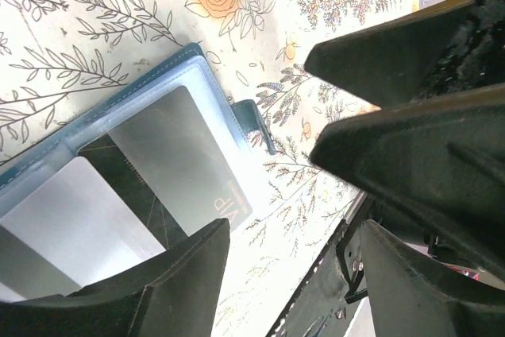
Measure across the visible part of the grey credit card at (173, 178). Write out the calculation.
Physical span ~ 5.2 cm
Edges: (130, 207), (220, 149)
Span in the image = sqrt((220 - 130)**2 + (207 - 149)**2) = 107 px
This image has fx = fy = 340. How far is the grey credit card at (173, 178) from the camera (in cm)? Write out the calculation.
Distance = focal length * physical span / span in the image = 340 * 5.2 / 107 = 16.5 cm
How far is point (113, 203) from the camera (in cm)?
14.4
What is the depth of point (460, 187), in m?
0.09
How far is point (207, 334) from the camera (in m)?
0.12
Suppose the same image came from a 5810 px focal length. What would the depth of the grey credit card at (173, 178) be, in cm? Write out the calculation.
Distance = focal length * physical span / span in the image = 5810 * 5.2 / 107 = 282.4 cm
